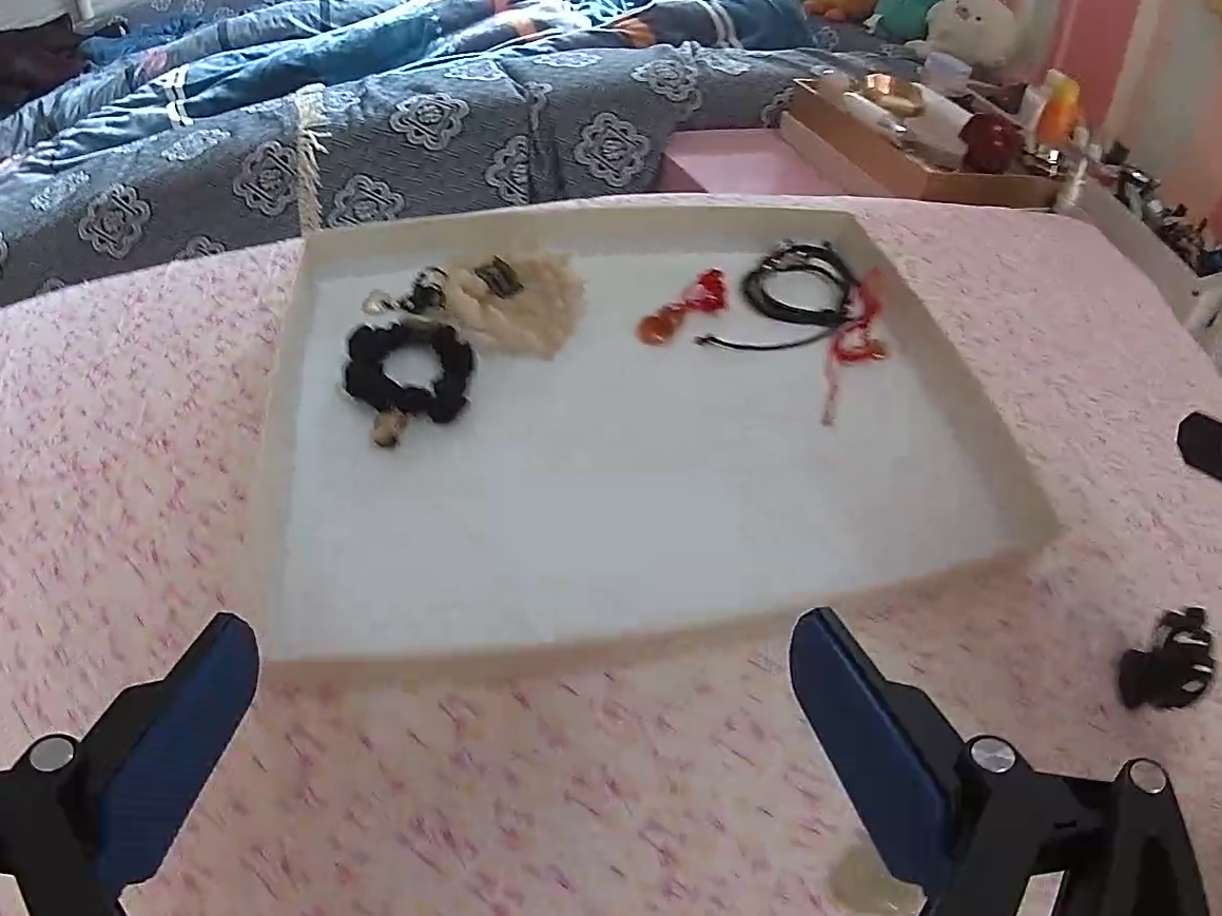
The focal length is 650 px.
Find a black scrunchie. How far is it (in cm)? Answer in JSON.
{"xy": [370, 386], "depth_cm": 27.8}
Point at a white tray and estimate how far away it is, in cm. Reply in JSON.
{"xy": [611, 490], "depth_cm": 26.6}
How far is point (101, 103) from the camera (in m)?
1.064
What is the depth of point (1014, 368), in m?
0.318
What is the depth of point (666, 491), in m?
0.266
